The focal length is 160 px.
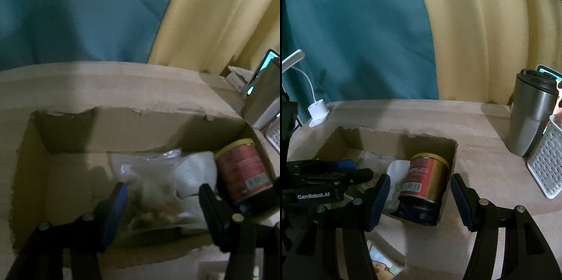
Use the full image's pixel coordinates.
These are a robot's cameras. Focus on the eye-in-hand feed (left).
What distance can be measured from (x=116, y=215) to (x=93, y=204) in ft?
0.238

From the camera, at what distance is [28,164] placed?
114 mm

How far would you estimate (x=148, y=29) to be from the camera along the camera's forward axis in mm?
295

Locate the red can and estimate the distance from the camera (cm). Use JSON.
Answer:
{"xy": [242, 168], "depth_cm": 13.4}

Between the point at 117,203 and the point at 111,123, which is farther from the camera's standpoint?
the point at 111,123

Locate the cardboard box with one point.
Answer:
[162,109]

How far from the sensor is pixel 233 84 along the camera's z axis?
0.400m

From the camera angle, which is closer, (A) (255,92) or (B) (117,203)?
(B) (117,203)

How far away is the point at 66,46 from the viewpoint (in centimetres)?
29.1

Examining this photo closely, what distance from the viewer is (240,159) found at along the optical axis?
139mm

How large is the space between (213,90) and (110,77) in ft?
0.819

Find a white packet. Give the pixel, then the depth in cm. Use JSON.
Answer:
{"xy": [195, 171], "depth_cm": 15.5}

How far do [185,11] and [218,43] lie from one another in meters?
0.128

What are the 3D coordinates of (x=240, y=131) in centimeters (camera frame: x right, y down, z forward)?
(13.9, -1.3, 18.9)

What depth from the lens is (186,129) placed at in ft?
0.574

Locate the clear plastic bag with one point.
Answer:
(151, 171)

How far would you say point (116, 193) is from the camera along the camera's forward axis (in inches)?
4.01

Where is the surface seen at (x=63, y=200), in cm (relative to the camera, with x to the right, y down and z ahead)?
(-8.4, 6.2, 14.7)

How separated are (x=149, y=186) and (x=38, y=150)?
11.9cm

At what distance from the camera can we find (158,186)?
14.4 cm

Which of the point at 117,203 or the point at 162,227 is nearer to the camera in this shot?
the point at 117,203
